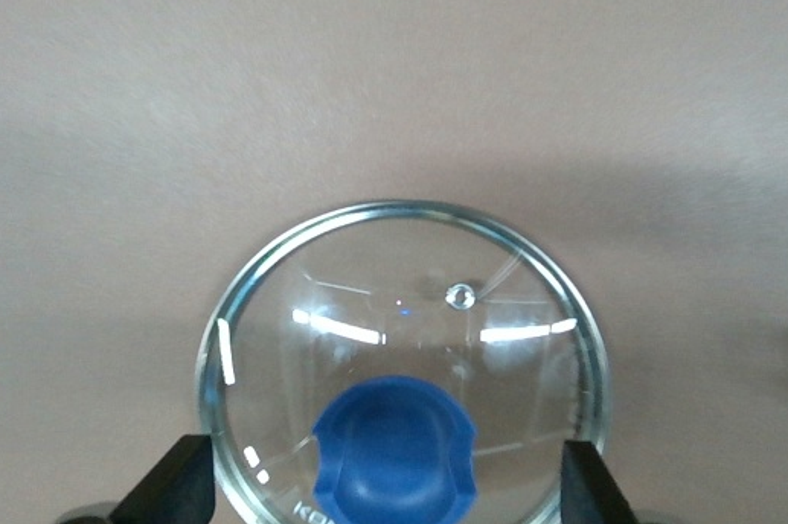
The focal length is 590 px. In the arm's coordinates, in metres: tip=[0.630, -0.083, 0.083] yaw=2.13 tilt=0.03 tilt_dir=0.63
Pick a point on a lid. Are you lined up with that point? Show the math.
Lid: at (401, 361)
Going straight down, the gripper lands at: (395, 419)
Gap right in the picture: about 0.000 m
Gap up in the picture: about 0.004 m
Picture right, in the arm's axes = (cos(yaw), sin(yaw)) = (cos(2.13), sin(2.13)) = (-0.531, 0.848)
Picture up, in the arm's axes = (-sin(yaw), cos(yaw)) = (-0.848, -0.531)
Move = gap right * picture right + gap up * picture up = 0.000 * (-0.531, 0.848) + 0.004 * (-0.848, -0.531) = (-0.003, -0.002) m
New position = tip + move = (0.630, -0.083) + (-0.003, -0.002) = (0.627, -0.085) m
Length of the move = sqrt((-0.003)^2 + (-0.002)^2) = 0.004 m
Lined up (within 0.02 m)? 0.004 < 0.02, so yes
